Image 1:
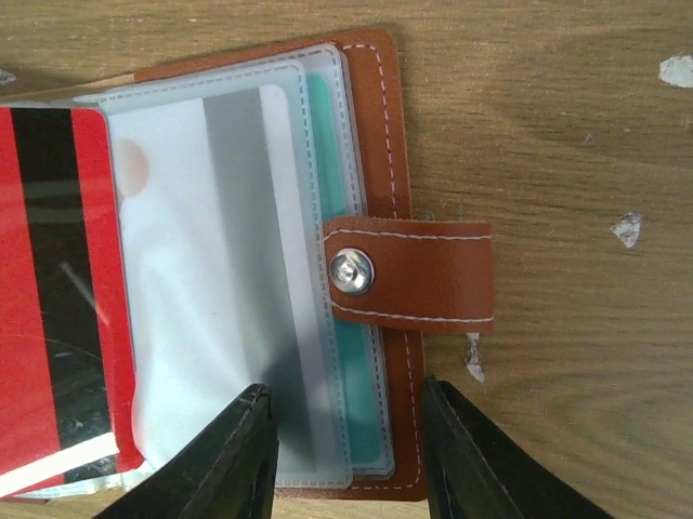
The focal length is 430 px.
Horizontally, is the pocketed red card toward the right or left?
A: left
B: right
A

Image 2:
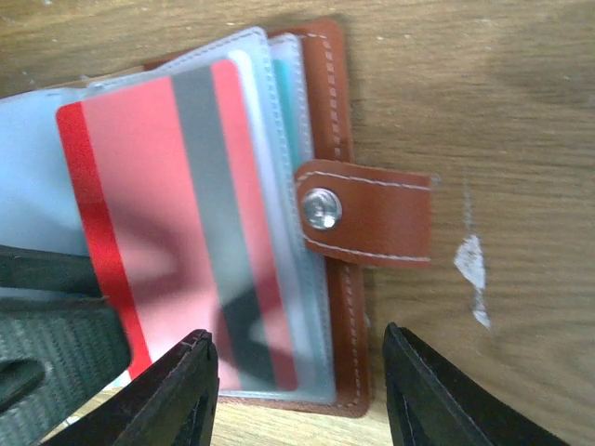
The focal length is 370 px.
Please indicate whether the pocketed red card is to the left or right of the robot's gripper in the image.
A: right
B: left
B

